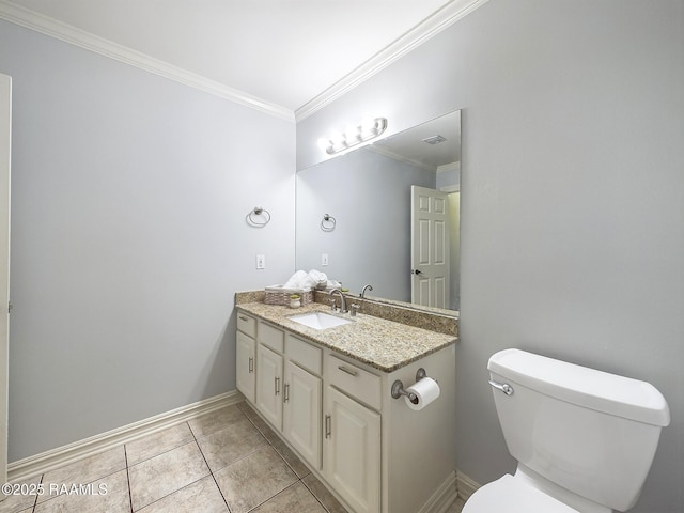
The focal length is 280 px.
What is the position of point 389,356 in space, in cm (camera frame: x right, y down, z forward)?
(19, 41, 113)

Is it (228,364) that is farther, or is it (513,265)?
(228,364)

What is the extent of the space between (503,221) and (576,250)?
0.29 meters

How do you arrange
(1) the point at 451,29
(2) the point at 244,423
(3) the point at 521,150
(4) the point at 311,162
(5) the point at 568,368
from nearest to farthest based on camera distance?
(5) the point at 568,368, (3) the point at 521,150, (1) the point at 451,29, (2) the point at 244,423, (4) the point at 311,162

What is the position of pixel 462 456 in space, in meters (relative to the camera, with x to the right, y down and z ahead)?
(0.61, 1.02, 1.42)

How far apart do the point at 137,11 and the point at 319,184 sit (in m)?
1.42

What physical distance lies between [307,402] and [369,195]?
1383mm

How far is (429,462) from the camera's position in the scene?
4.14 feet

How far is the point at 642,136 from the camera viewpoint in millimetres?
940

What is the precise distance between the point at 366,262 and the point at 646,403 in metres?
1.46

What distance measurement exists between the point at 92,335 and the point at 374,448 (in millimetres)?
1736

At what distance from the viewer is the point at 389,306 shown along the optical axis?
68.8 inches

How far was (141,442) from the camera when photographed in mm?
1753

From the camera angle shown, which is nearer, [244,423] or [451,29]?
[451,29]

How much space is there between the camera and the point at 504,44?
1.25 meters

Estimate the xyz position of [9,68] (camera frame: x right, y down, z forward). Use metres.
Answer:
(-1.72, -0.97, 1.43)

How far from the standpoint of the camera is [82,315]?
1622mm

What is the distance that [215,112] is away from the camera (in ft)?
6.84

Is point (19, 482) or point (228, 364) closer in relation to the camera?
point (19, 482)

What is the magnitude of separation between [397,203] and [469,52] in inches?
32.7

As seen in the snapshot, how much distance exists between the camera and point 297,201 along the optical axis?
99.8 inches

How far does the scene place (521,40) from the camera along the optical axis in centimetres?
120

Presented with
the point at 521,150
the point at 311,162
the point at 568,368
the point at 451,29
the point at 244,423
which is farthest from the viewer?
the point at 311,162
